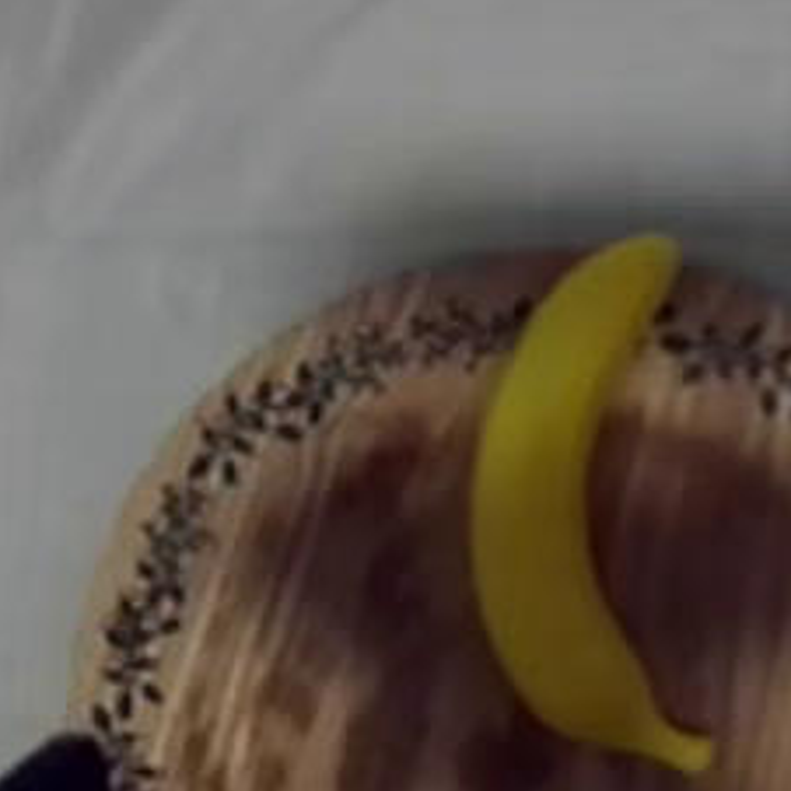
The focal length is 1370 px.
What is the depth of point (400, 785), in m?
0.401
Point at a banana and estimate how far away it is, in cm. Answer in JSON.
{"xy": [558, 642], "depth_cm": 36.3}
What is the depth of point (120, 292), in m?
0.426
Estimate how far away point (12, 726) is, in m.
0.426
